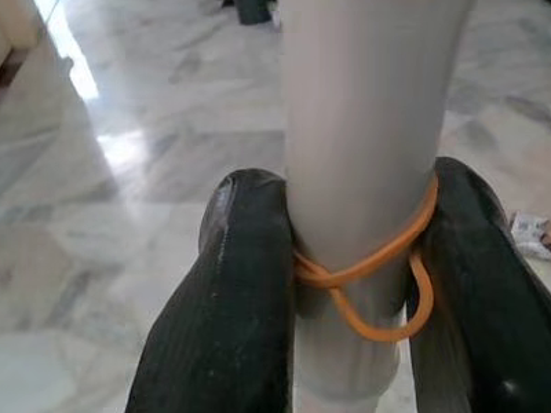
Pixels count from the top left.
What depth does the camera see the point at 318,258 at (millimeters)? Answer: I'd estimate 79 mm.
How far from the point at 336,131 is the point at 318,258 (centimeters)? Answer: It's about 2.0 cm.
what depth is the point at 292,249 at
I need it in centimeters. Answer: Approximately 7.8 cm.
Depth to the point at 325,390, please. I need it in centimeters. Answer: The depth is 10.5 cm.
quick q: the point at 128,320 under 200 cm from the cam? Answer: yes
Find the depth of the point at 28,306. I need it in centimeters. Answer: The depth is 119.8 cm.
